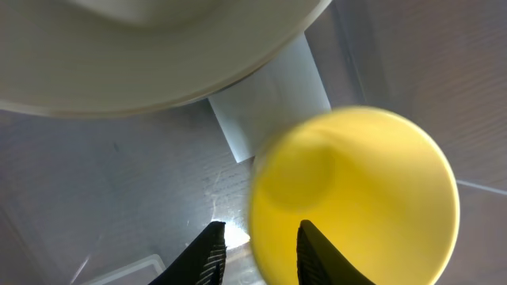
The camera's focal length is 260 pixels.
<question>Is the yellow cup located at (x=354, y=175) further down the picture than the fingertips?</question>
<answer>No.</answer>
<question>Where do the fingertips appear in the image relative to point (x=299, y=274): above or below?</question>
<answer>In the image, the fingertips are above point (x=299, y=274).</answer>
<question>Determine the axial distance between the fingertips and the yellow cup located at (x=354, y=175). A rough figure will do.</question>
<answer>The yellow cup located at (x=354, y=175) is 53 mm ahead.</answer>
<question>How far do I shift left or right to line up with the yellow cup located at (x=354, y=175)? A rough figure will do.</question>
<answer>Best guess: 57 mm right.</answer>
